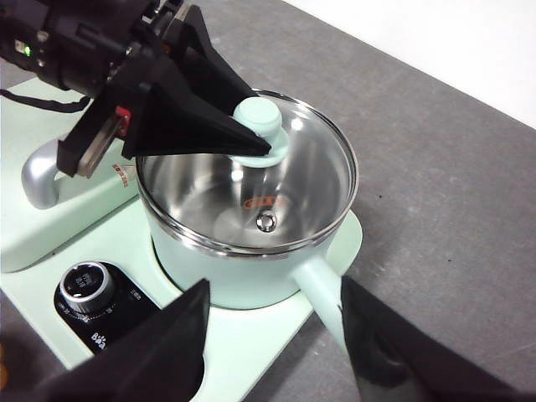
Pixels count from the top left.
Operator: Side of the pot at pixel 243,224 with respect to the end effector: left or right?
Robot: left
Operator: How much reach is still needed along the approach axis to get level with the pot at pixel 243,224 in inches?
Robot: 8.2
